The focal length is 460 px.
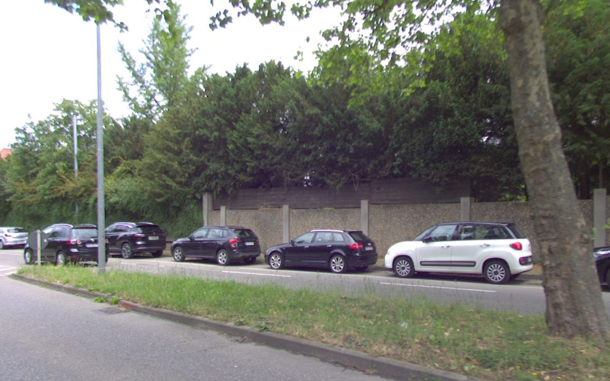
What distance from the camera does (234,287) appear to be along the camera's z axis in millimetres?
8934

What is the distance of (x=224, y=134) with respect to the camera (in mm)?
22514

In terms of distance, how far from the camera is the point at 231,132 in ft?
71.1

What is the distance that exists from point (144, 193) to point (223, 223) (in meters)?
4.68

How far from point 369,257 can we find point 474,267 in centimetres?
354

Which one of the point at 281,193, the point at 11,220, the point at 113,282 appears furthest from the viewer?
the point at 11,220

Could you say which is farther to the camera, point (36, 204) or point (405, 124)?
point (36, 204)

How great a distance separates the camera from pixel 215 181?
903 inches

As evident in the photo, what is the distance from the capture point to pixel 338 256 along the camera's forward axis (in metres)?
14.7

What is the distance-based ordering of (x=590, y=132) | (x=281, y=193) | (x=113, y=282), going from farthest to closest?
(x=281, y=193)
(x=590, y=132)
(x=113, y=282)

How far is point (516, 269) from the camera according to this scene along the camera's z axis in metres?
11.6

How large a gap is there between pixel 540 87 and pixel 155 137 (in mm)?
21619

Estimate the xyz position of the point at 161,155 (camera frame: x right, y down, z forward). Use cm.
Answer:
(-731, -173, 2349)

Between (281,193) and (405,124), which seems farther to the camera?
(281,193)

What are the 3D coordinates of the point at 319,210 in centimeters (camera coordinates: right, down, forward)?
(61, 83, 1959)

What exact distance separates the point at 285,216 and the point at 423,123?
724 cm

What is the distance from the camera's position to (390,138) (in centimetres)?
1771

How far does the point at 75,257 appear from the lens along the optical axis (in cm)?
1607

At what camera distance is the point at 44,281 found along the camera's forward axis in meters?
11.6

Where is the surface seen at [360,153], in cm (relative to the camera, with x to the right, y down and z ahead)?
(222, -141, 1839)

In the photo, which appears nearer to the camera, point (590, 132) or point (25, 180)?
point (590, 132)

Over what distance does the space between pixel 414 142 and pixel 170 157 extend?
12759mm

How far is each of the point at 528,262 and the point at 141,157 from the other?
74.6 ft
